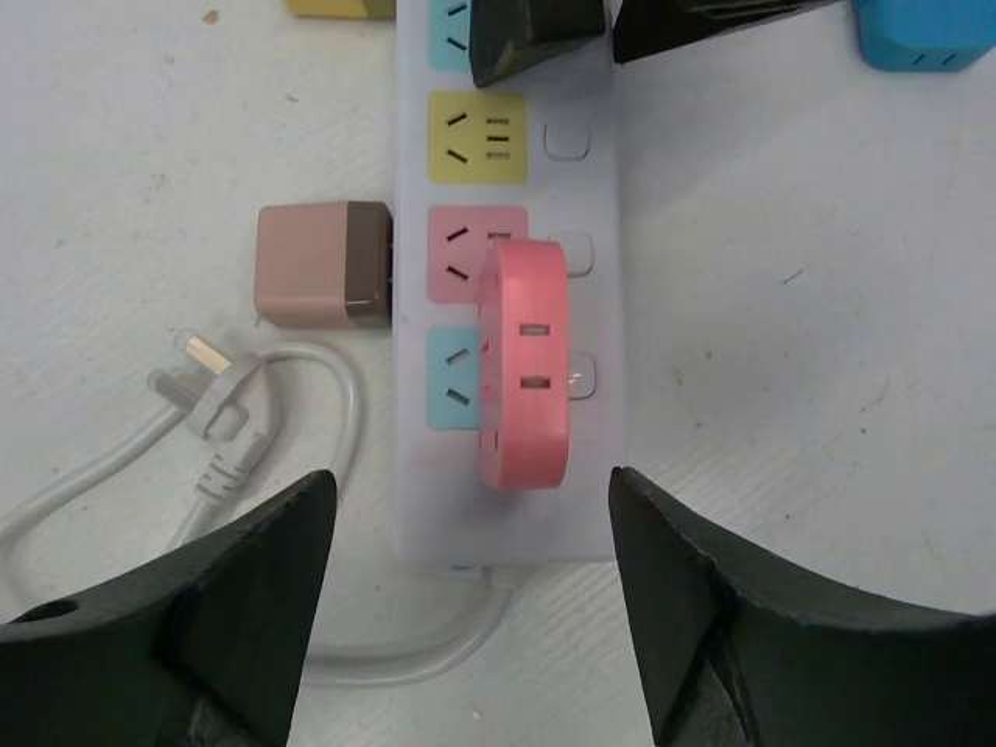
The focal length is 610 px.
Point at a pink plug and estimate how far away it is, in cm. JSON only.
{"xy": [523, 442], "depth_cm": 14.6}
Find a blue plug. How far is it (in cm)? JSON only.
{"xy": [908, 35], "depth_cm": 24.2}
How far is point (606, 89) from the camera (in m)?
0.213
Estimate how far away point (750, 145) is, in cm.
24.7
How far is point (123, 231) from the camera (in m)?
0.227
